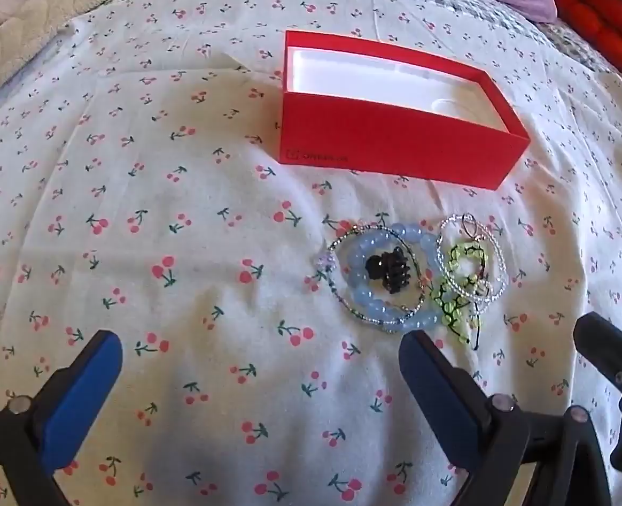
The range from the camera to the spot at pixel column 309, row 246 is 18.7 centimeters.
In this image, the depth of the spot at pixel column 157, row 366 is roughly 14.4 centimeters.
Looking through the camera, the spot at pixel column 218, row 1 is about 29.6 centimeters away.
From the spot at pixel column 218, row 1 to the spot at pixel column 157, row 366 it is 38.8 centimeters.
